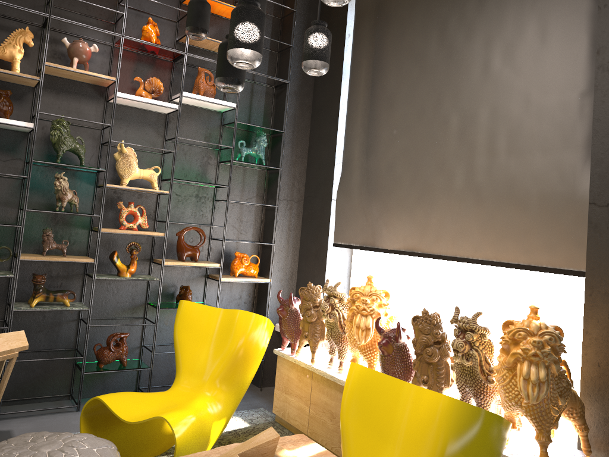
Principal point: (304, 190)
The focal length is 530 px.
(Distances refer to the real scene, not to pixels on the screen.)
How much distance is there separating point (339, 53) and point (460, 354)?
305 cm

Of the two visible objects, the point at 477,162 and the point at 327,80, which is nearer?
the point at 477,162

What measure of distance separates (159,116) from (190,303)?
1.71 meters

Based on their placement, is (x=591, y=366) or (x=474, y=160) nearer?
(x=591, y=366)

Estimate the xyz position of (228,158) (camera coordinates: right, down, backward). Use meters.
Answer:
(-0.68, -0.28, -4.70)

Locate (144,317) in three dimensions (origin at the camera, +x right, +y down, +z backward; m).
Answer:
(-1.30, 1.03, -4.26)

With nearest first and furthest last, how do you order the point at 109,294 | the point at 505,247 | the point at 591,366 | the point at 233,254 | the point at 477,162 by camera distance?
1. the point at 591,366
2. the point at 505,247
3. the point at 477,162
4. the point at 109,294
5. the point at 233,254

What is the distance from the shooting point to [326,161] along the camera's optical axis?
186 inches

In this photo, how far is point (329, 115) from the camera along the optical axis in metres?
4.75

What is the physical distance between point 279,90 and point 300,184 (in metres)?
0.90

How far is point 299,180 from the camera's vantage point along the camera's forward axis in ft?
16.1

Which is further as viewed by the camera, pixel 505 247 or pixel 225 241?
pixel 225 241

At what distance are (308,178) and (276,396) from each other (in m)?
1.95

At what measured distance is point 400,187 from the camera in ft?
12.7

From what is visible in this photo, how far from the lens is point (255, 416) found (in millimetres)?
3920

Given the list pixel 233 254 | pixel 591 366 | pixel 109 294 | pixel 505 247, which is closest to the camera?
pixel 591 366

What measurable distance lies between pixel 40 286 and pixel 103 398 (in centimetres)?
124

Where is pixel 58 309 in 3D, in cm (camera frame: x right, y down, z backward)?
(-171, 83, -367)

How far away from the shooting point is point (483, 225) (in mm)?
3257

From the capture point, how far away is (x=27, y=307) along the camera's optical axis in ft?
11.8

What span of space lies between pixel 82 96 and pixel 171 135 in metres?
0.75

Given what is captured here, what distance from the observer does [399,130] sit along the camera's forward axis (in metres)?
3.96

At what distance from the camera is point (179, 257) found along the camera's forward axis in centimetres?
430
